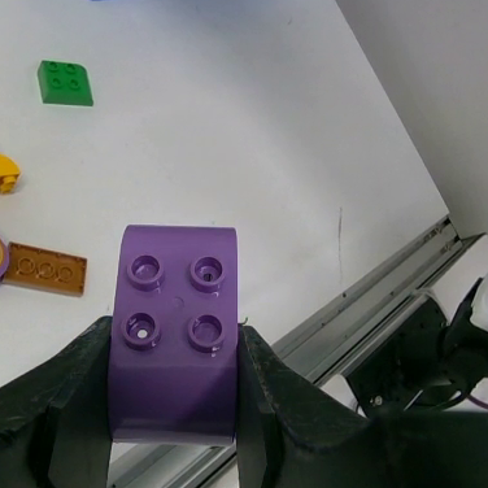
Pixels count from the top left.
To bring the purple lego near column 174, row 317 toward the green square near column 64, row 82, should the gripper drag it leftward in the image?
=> yes
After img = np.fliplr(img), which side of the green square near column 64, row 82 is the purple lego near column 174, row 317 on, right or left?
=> left
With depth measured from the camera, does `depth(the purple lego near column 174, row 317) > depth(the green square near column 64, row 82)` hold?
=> no
